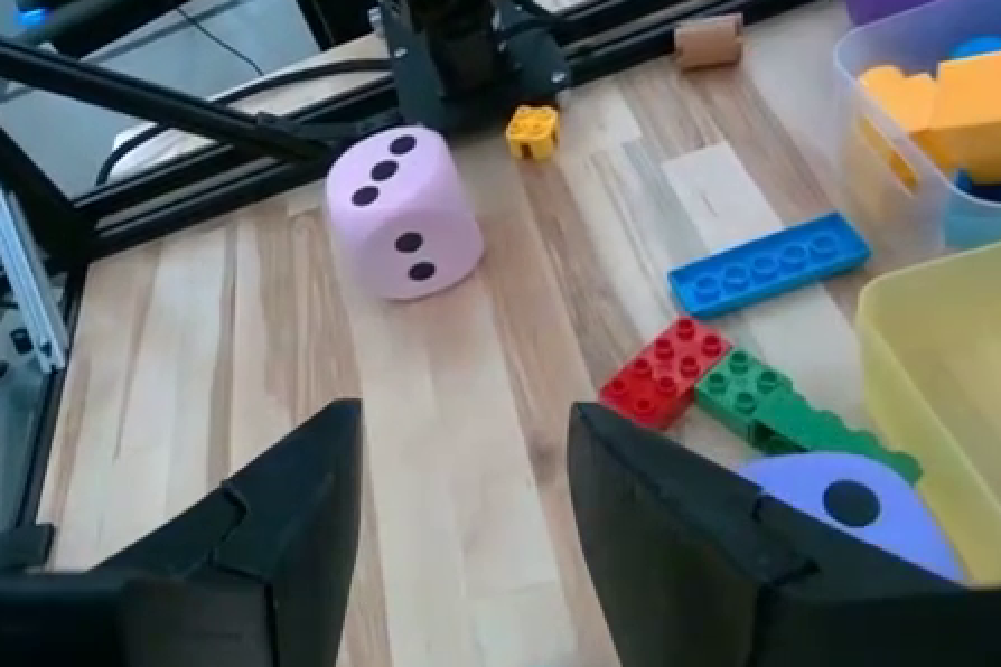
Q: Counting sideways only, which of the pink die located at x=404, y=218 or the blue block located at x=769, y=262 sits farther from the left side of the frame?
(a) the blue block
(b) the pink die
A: (a)
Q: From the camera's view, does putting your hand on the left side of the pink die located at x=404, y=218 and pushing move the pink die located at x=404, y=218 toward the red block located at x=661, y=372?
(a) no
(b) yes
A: (b)
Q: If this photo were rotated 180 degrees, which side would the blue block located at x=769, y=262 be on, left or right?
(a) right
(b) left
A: (b)
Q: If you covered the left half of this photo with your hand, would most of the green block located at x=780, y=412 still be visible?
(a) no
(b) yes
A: (b)
